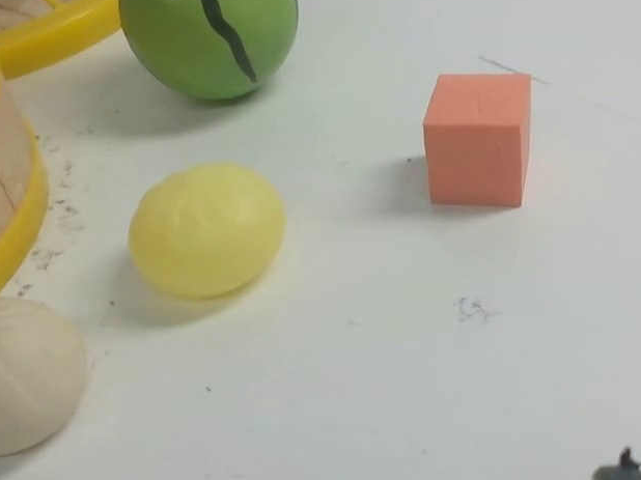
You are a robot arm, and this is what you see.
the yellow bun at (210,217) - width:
2.1 in
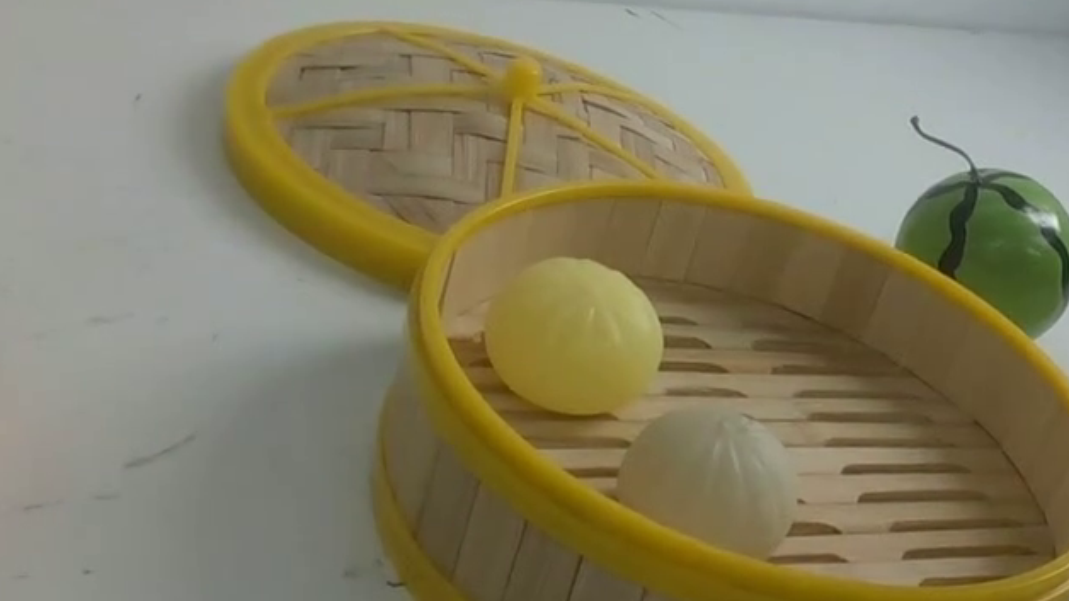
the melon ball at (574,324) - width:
2.1 in
